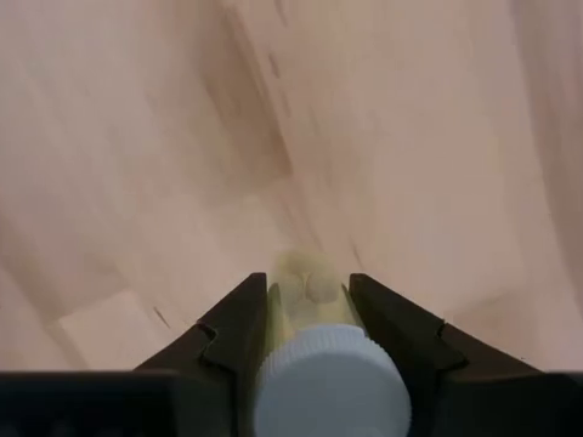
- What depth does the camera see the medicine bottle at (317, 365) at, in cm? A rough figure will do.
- 6 centimetres.
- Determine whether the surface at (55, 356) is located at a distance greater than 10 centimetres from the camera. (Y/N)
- Y.
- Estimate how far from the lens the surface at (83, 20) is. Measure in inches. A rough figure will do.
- 6 inches.
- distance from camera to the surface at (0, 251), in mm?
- 172 millimetres.
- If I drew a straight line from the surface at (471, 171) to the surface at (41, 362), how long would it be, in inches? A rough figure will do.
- 9 inches.
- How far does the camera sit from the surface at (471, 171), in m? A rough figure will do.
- 0.19 metres.
